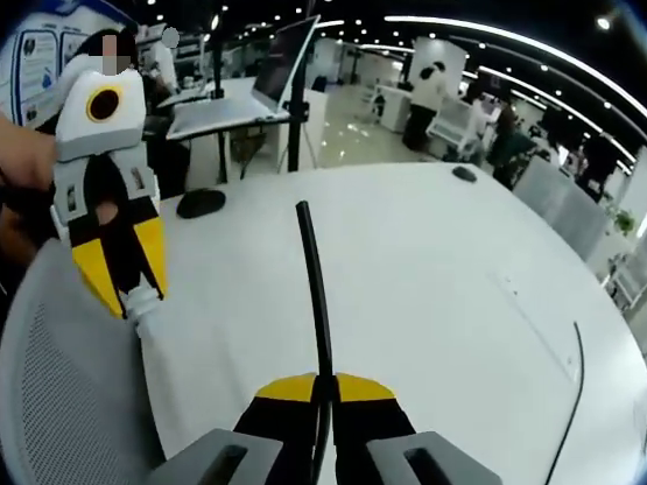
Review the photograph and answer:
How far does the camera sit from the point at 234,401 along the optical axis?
207 mm

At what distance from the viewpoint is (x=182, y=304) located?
0.284 metres

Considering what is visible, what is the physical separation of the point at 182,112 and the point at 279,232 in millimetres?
481

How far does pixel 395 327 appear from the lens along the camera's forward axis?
30.3cm

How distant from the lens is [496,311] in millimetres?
335

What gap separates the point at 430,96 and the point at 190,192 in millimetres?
3044

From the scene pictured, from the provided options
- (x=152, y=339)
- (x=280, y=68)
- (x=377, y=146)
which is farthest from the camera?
(x=377, y=146)

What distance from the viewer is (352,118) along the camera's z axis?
13.124ft

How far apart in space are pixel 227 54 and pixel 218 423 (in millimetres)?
5530

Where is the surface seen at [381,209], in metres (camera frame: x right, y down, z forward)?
(0.124, -0.071, 0.514)

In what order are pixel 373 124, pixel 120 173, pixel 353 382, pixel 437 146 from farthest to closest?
pixel 373 124 → pixel 437 146 → pixel 120 173 → pixel 353 382

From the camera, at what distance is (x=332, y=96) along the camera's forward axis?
4504 mm

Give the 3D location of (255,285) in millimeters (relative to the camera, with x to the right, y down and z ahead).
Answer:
(-93, 58, 327)

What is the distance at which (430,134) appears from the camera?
2.411m

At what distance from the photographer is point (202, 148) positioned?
1.391 m

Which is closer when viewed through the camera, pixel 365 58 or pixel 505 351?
pixel 505 351

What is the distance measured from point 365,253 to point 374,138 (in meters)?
3.423

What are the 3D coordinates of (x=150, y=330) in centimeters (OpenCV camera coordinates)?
(-22.1, 11.1, 24.5)

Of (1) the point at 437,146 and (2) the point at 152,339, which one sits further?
(1) the point at 437,146

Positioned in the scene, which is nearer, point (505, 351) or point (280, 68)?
point (505, 351)

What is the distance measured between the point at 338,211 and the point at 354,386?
414 mm

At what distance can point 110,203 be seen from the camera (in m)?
0.128

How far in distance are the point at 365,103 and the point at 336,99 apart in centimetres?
67.2
